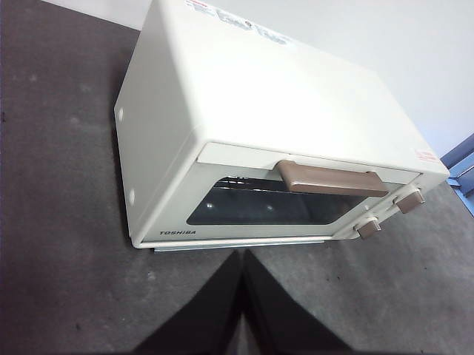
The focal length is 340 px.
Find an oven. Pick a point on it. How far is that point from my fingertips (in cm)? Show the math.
Where the fingertips would meet: pixel (245, 258), depth ≈ 12.3 cm
Oven: pixel (281, 97), depth ≈ 32.4 cm
Forward = object depth - fingertip depth = 32.4 - 12.3 = 20.1 cm
Right of the fingertips ≈ 3.7 cm
Down from the fingertips ≈ -10.8 cm
Total distance = √(forward² + right² + down²) = √(20.1² + 3.7² + (-10.8)²) = 23.1 cm
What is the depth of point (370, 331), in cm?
47.9
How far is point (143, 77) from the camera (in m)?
0.35
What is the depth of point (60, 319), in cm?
30.2
